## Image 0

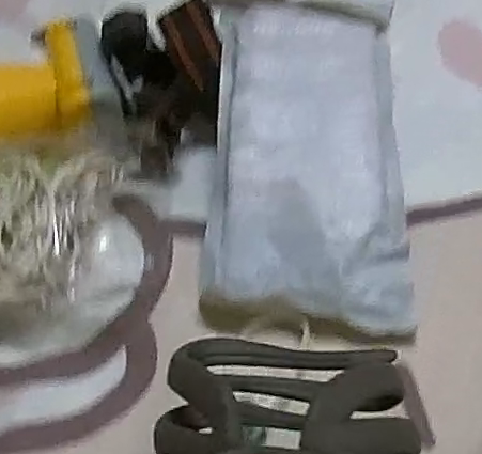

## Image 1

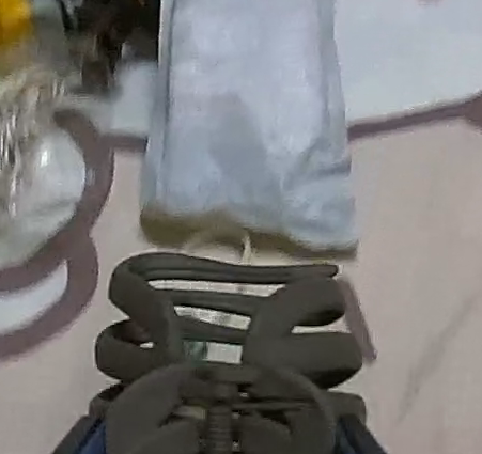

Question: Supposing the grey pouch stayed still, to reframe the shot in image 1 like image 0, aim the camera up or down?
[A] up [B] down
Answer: A

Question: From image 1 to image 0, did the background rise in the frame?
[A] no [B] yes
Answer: A

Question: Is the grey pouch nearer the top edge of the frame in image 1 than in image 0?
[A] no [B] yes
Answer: B

